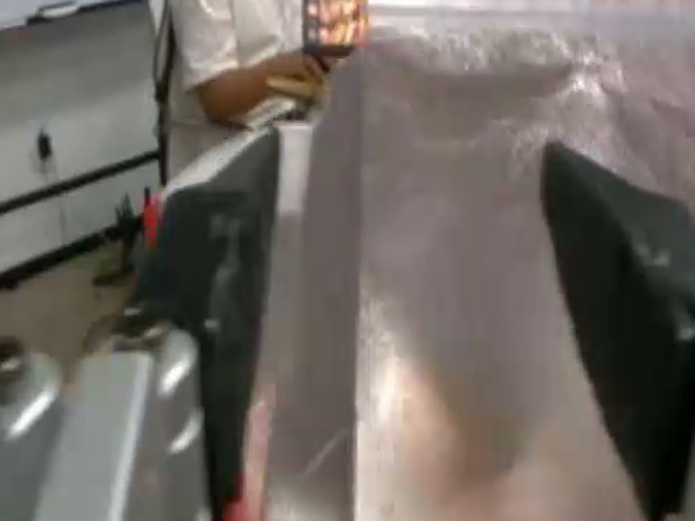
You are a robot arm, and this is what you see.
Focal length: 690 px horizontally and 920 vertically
Question: Point (97, 261) and point (79, 332): which one is nearer to the camera?
Answer: point (79, 332)

Question: From where the camera stands, is point (23, 46) or point (650, 14) closer?
Answer: point (650, 14)

Question: In three-dimensional space, how far apart are point (650, 14) and point (79, 332), in metres? No need to be exact.
Answer: 2.5

